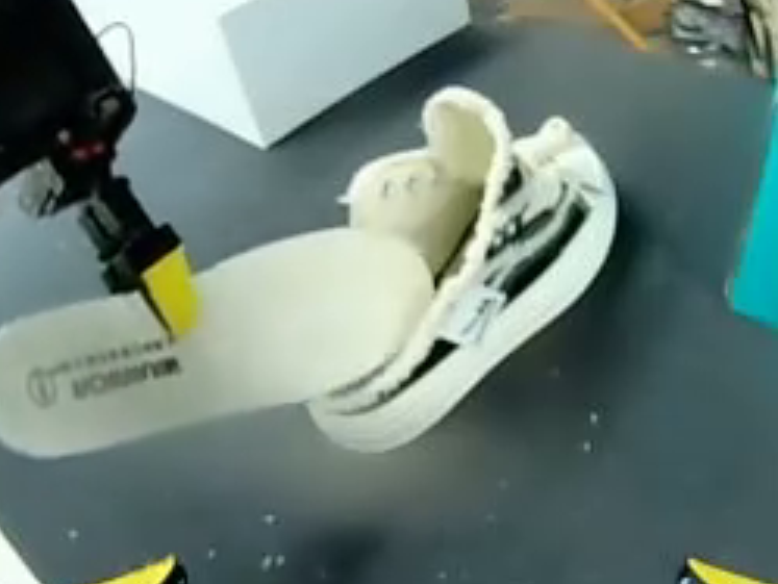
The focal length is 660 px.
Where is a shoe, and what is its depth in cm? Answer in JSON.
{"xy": [513, 276], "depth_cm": 36.8}
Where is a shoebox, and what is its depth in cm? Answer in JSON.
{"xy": [279, 7], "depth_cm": 50.2}
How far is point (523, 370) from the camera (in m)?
0.39
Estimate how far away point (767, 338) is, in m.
0.37
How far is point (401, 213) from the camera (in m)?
0.37
